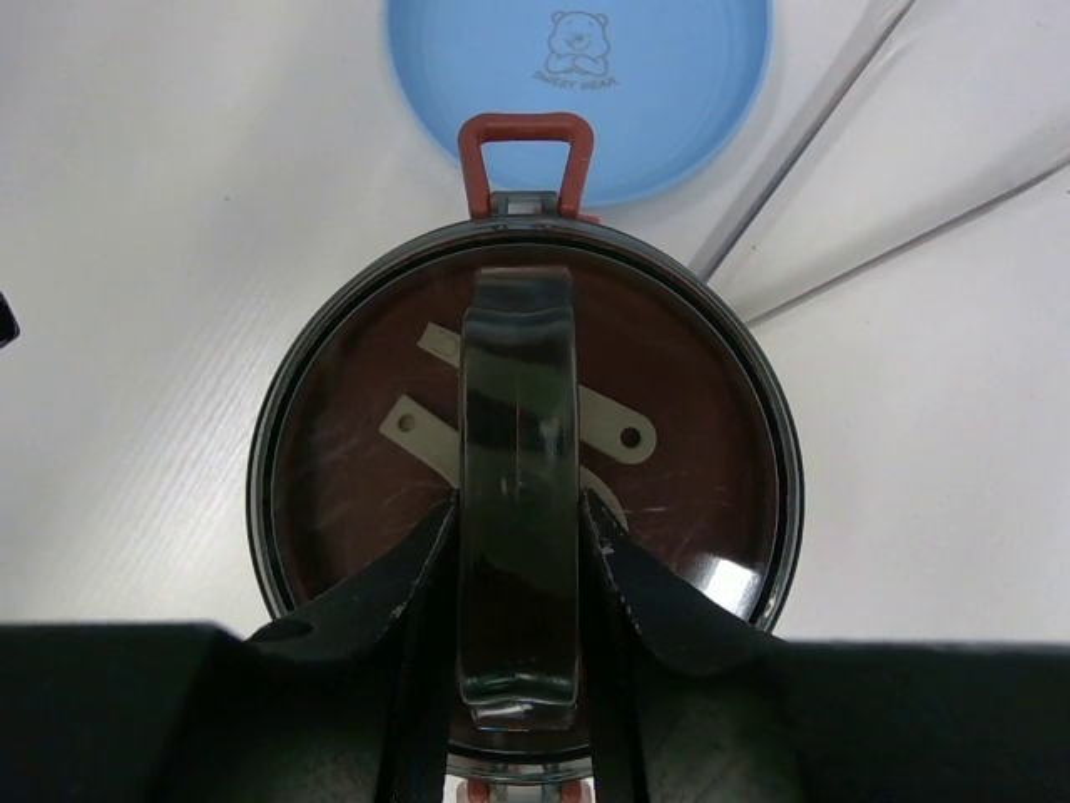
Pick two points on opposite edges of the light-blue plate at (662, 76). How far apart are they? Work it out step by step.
Real span: about 17.7 cm
Edge pixels: (410, 102), (751, 102)
Span in the image = 751 - 410 = 341 px
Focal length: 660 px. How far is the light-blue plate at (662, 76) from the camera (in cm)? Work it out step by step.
Distance = focal length * real span / span in the image = 660 * 17.7 / 341 = 34.3 cm
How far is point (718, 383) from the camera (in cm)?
17.5
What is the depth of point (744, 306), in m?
0.352
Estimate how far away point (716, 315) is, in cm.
16.8
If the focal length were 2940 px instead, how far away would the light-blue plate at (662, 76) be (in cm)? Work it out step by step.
Distance = focal length * real span / span in the image = 2940 * 17.7 / 341 = 152.6 cm
